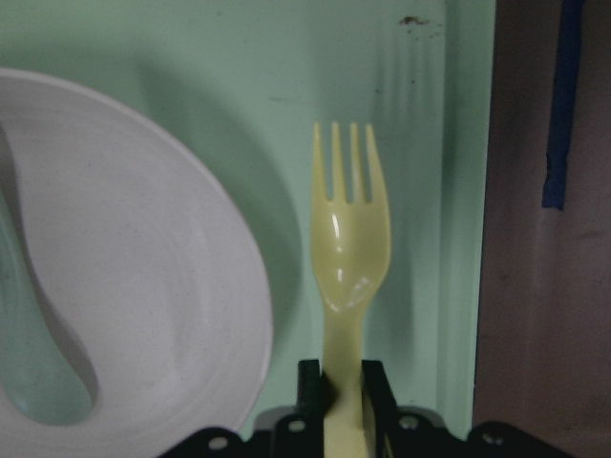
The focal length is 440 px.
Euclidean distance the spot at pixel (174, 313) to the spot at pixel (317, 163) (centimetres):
10.0
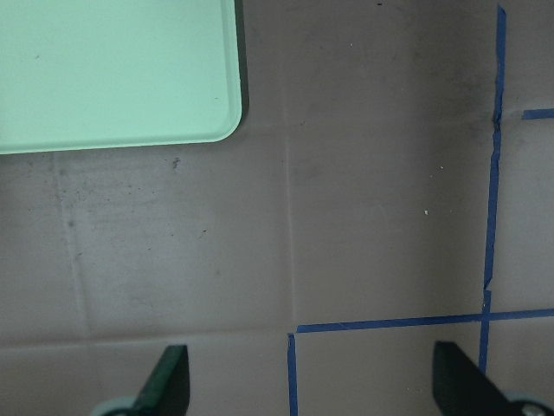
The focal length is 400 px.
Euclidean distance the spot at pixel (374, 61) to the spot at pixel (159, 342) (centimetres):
40.2
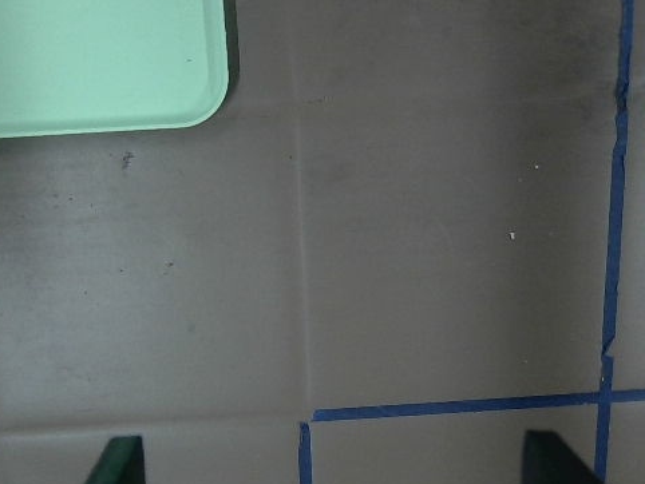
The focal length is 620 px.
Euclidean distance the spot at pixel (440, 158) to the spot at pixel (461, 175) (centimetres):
2.0
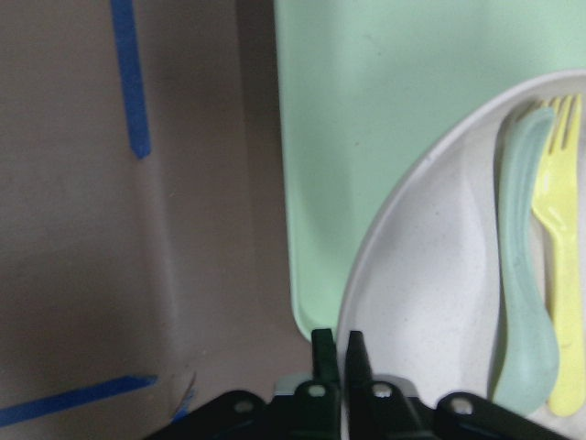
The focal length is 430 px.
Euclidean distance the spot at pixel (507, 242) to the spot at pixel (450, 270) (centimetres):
2.8
